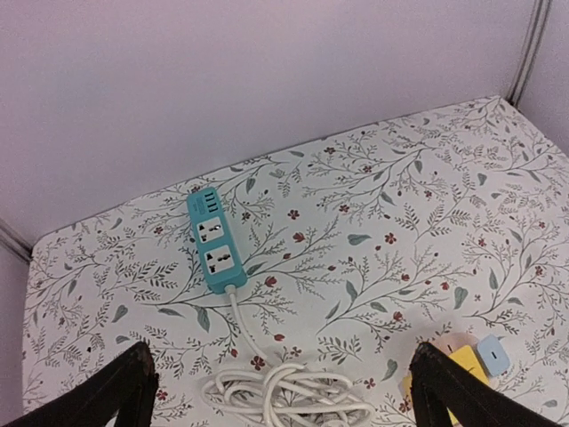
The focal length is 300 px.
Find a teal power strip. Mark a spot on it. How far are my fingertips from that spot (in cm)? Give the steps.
Where the fingertips would meet: pixel (282, 365), depth: about 9.3 cm
Teal power strip: pixel (220, 260), depth: about 37.3 cm
Forward = object depth - fingertip depth = 37.3 - 9.3 = 28.0 cm
Right of the fingertips: about -7.8 cm
Down from the fingertips: about 1.2 cm
Distance = sqrt(forward^2 + right^2 + down^2) = sqrt(28.0^2 + (-7.8)^2 + 1.2^2) = 29.1 cm
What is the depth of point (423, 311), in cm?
32.9
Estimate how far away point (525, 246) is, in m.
0.353
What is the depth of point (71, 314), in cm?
37.2
